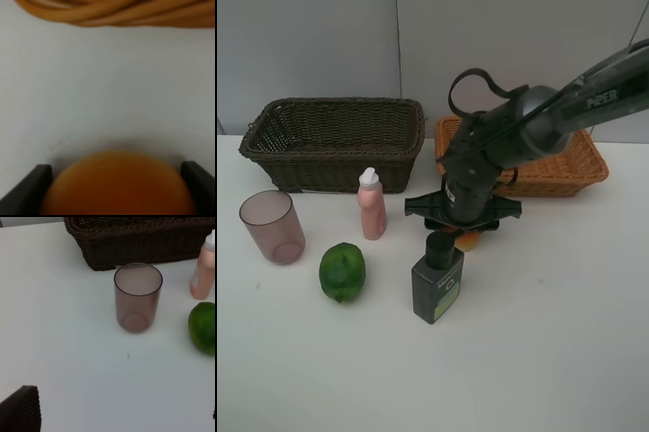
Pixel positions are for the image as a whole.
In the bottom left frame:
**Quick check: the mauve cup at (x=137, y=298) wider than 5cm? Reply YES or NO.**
YES

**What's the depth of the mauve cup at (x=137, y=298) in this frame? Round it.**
It's roughly 39cm from the lens.

